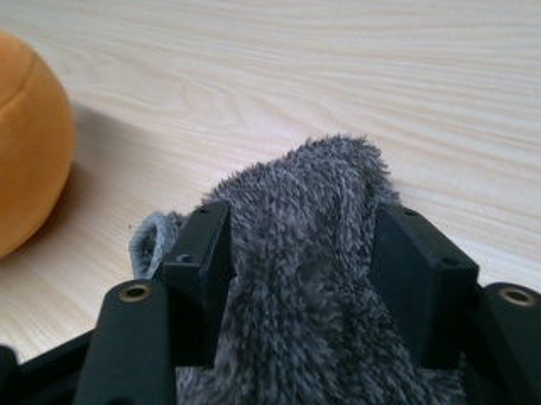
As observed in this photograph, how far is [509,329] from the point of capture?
0.179 feet

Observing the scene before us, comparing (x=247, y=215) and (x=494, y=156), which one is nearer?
(x=247, y=215)

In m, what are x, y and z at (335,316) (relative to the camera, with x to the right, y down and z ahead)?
(0.016, 0.028, 0.092)

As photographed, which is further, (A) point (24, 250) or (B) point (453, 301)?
(A) point (24, 250)

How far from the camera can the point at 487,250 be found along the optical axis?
0.461 ft

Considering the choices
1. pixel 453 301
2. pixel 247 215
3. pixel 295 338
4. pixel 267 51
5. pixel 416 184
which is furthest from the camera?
pixel 267 51

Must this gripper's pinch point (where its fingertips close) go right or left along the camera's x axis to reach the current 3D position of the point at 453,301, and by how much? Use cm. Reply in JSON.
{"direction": "right", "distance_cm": 2.5}

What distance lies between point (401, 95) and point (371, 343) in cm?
15.4

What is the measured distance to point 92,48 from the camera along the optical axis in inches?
12.52

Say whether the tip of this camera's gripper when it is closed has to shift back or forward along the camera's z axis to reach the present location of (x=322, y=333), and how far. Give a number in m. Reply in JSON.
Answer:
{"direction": "back", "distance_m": 0.023}

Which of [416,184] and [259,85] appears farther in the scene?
[259,85]

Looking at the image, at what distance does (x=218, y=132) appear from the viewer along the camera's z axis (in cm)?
21.4

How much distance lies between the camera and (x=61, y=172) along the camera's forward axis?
0.180 meters

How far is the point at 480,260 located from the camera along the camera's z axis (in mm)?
139

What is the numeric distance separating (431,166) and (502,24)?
127 mm

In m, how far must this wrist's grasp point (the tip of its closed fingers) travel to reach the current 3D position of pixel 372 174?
0.035

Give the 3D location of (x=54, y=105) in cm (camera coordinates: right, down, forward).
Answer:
(-10.2, -4.6, 17.2)

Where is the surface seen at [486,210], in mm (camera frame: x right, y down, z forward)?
(88, 3, 151)

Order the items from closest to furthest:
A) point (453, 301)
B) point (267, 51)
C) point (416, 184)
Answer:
point (453, 301)
point (416, 184)
point (267, 51)

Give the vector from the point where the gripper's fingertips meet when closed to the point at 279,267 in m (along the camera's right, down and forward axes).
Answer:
(-0.005, 0.008, -0.017)

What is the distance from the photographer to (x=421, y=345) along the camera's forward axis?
0.224 feet

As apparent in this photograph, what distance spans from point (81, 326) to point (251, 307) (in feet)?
0.325

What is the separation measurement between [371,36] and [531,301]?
8.75 inches

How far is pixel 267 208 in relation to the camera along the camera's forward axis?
0.110m

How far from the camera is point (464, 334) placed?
6.5cm

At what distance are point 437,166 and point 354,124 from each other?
4.9cm

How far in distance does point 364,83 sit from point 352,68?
0.018 meters
